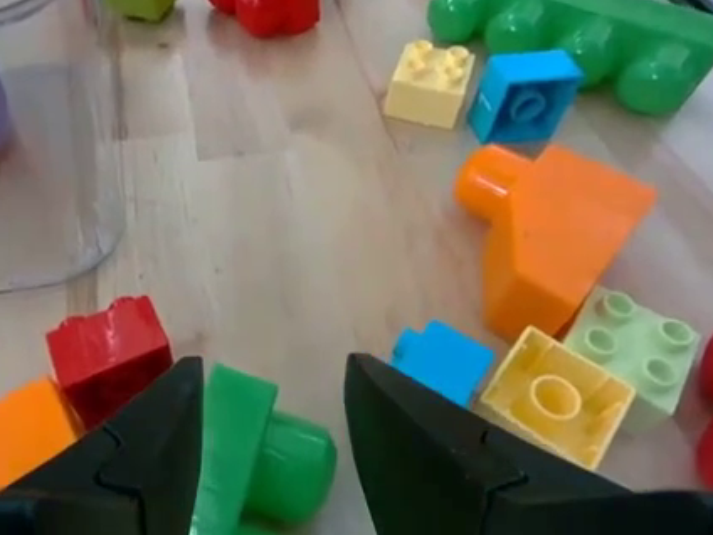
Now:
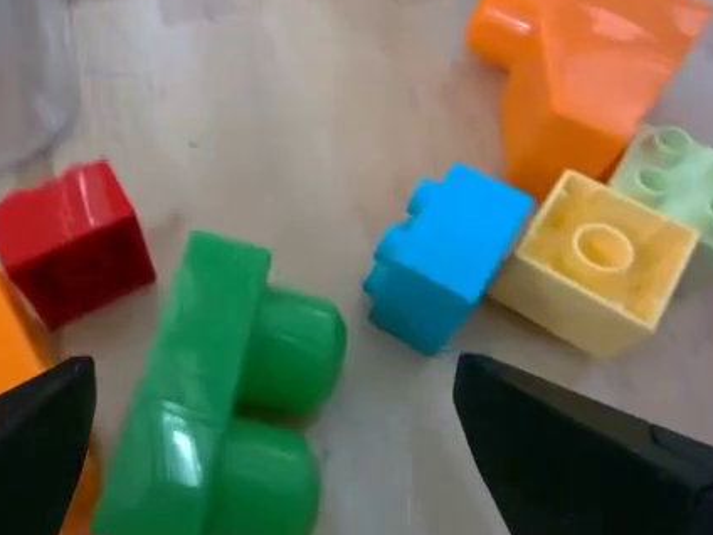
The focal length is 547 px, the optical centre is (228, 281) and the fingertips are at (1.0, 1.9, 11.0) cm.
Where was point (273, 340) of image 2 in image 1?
[276, 461]
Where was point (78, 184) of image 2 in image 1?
[123, 316]
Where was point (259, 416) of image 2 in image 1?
[264, 527]
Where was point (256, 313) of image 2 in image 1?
[263, 438]
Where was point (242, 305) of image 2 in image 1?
[252, 431]
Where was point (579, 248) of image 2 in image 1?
[535, 396]
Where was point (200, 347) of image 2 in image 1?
[216, 465]
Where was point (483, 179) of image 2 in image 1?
[454, 334]
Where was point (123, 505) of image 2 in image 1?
out of view
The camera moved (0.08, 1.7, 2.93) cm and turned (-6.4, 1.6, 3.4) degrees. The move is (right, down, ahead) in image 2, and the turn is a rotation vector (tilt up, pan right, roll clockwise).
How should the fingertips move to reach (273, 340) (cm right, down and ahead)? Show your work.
In image 1: (276, 461)
Lens distortion: small
Without the rotation = (276, 461) rotated by (6.4, -1.6, -3.4) degrees = (268, 393)
Parallax in y = 393 − 340 = 53 px
Pixels from centre = 393 − 281 = 112 px
Depth = (focal length × move down − pixels from centre × move ahead) / parallax = (547 × 1.7 − 112 × 2.93) / 53 = (929.9 − 328.16) / 53 = 601.74 / 53 = 11.4 cm
Right of the camera = (x − centre x) × depth / focal length = (273 − 228) × 11.4 / 547 = 0.9 cm
Down from the camera = (y − centre y) × depth / focal length = (340 − 281) × 11.4 / 547 = 1.2 cm
Offset = (right, down, depth) − fingertips = (0.9, 1.2, 11.4) − (1.0, 1.9, 11.0) = (-0.1, -0.7, 0.4) cm
Would closing now pinch that exact spot? maybe
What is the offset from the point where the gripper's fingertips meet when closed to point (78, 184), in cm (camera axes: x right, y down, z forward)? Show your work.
In image 1: (123, 316)
Lens distortion: small
Without the rotation = (123, 316) rotated by (6.4, -1.6, -3.4) degrees = (108, 262)
Parallax in y = 262 − 184 = 78 px
Pixels from centre = 262 − 281 = -19 px
Depth = (focal length × move down − pixels from centre × move ahead) / parallax = (547 × 1.7 − (-19) × 2.93) / 78 = (929.9 − (-55.67)) / 78 = 985.57 / 78 = 12.6 cm
Right of the camera = (x − centre x) × depth / focal length = (78 − 228) × 12.6 / 547 = -3.5 cm
Down from the camera = (y − centre y) × depth / focal length = (184 − 281) × 12.6 / 547 = -2.2 cm
Offset = (right, down, depth) − fingertips = (-3.5, -2.2, 12.6) − (1.0, 1.9, 11.0) = (-4.5, -4.1, 1.6) cm
Would closing now pinch that exact spot? no
